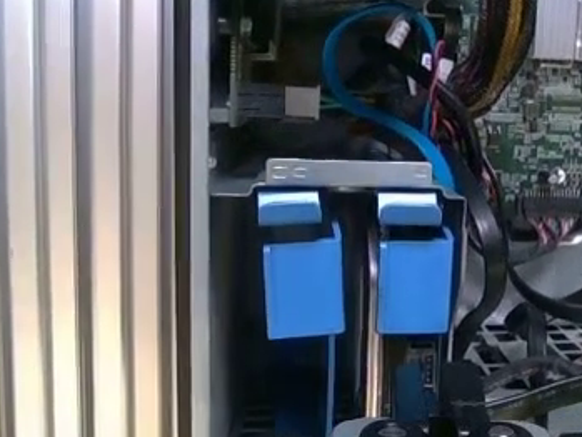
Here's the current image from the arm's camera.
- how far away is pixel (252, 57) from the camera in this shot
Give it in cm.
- Maybe 20.1cm.
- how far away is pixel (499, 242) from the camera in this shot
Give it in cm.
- Maybe 20.6cm.
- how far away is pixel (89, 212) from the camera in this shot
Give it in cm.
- Maybe 33.4cm.
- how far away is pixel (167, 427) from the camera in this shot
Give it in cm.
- Maybe 35.3cm.
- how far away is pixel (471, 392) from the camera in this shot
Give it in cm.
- Maybe 14.1cm.
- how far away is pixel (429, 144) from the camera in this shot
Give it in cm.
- Maybe 21.9cm.
